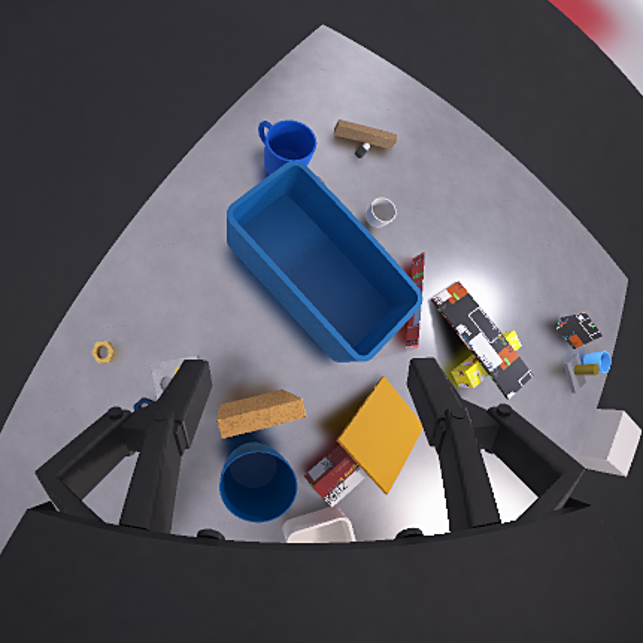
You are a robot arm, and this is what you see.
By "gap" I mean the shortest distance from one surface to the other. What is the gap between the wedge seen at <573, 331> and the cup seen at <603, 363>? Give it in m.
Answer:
0.043m
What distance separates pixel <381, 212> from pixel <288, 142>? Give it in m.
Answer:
0.205m
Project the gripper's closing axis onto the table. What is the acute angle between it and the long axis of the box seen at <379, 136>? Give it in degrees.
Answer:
7 deg
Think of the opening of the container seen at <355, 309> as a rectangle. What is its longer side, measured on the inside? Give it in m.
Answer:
0.264m
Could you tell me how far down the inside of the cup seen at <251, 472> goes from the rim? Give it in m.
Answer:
0.108m
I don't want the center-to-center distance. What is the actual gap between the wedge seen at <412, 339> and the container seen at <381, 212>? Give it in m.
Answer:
0.075m
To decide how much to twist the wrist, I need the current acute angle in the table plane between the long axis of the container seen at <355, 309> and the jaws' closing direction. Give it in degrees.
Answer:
47 deg
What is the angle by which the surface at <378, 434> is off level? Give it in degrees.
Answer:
31 deg
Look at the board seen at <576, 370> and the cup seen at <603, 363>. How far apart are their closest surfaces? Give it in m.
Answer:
0.018m
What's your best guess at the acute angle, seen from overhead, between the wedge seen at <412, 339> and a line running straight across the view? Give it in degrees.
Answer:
83 deg
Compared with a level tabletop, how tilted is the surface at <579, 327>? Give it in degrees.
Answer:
68 deg
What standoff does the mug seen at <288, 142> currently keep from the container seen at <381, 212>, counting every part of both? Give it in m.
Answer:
0.125m
